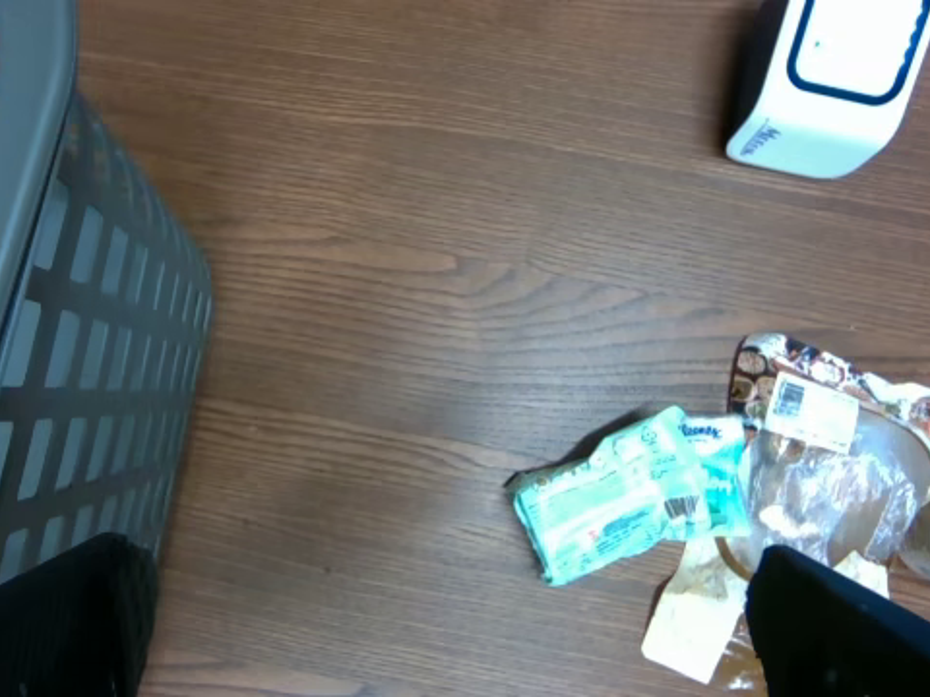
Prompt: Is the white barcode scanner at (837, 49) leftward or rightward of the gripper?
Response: Right.

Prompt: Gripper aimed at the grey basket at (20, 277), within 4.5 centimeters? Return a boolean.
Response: False

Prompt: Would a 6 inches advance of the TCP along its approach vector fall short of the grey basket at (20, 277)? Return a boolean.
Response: False

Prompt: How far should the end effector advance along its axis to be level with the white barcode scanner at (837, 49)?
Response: About 13.6 inches.

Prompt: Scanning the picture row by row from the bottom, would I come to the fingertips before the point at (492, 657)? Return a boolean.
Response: False.

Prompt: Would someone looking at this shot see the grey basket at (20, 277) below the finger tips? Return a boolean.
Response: False.

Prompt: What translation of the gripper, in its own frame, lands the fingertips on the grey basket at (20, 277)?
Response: Left by 4.1 inches, up by 0.8 inches and forward by 3.0 inches.

